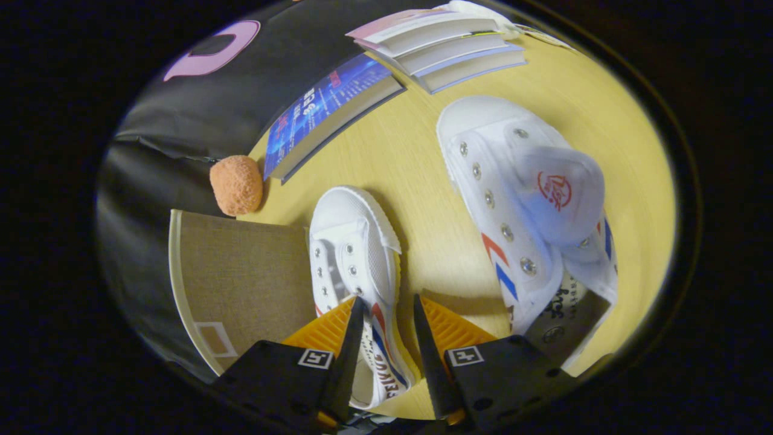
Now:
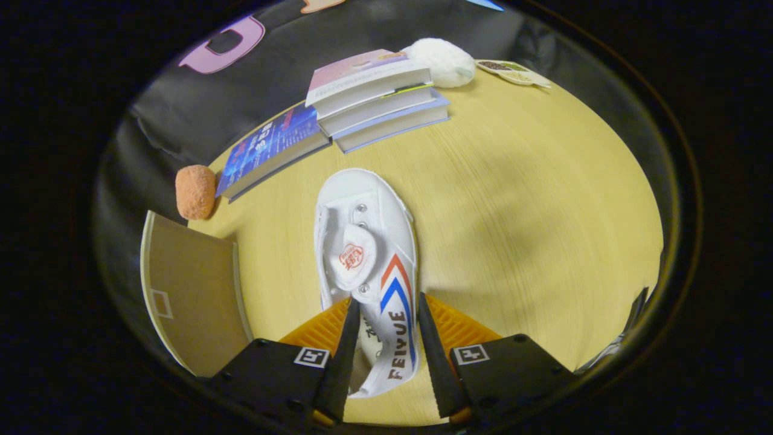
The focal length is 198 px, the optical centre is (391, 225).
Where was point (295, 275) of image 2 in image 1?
[415, 250]
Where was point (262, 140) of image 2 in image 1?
[309, 104]
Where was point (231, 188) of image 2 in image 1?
[283, 163]
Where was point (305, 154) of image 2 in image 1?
[376, 104]
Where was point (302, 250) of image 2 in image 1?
[418, 214]
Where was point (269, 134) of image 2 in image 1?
[317, 96]
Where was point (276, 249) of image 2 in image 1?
hidden
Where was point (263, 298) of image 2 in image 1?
hidden
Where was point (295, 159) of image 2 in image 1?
[363, 113]
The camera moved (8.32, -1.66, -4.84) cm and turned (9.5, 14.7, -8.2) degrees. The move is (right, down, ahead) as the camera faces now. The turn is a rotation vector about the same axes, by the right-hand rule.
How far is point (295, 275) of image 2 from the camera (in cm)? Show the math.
In image 1: (415, 250)
Lens distortion: too large to triangulate
Estimated depth ≈ 20.0 cm
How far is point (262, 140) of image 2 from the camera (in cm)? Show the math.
In image 1: (309, 104)
Lens distortion: too large to triangulate
Estimated depth ≈ 28.4 cm
